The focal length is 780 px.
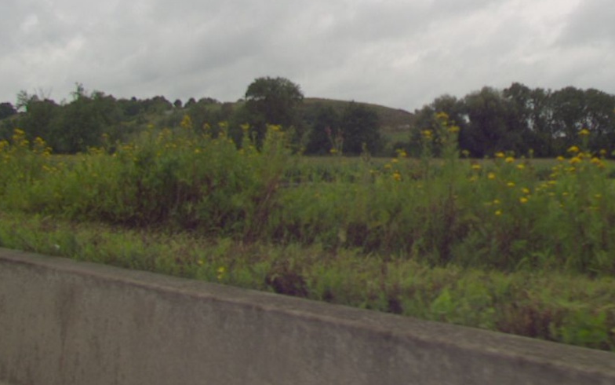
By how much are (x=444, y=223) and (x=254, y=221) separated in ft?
5.63

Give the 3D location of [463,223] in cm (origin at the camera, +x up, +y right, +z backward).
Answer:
(-18, 94, -467)

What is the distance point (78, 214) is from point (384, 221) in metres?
3.51

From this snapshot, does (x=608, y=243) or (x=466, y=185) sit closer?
(x=608, y=243)

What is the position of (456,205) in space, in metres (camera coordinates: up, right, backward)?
(-0.08, 0.90, -4.71)

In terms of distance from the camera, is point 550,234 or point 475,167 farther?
point 475,167

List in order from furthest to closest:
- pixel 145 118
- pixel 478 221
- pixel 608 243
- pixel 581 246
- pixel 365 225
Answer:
1. pixel 145 118
2. pixel 365 225
3. pixel 478 221
4. pixel 581 246
5. pixel 608 243

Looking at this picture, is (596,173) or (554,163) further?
(554,163)

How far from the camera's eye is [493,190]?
4.54 meters

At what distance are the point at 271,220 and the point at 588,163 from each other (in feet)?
7.58

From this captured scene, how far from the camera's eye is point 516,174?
4.44m

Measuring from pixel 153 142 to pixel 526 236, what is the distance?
4.52 metres

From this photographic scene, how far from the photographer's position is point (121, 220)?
671cm

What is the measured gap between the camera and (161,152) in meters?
6.65

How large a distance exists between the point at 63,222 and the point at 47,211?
637 mm

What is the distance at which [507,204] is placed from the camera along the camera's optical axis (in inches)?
174

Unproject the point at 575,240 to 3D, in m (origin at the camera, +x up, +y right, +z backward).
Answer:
(-0.26, 1.50, -4.30)

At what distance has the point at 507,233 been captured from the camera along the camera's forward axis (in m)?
4.46

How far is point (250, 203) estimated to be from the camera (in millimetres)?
5662

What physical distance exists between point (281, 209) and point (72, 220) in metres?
2.29

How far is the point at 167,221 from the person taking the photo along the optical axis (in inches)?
254

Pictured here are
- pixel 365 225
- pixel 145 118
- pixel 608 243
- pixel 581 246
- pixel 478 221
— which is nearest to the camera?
pixel 608 243

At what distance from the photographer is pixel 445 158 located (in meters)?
4.48
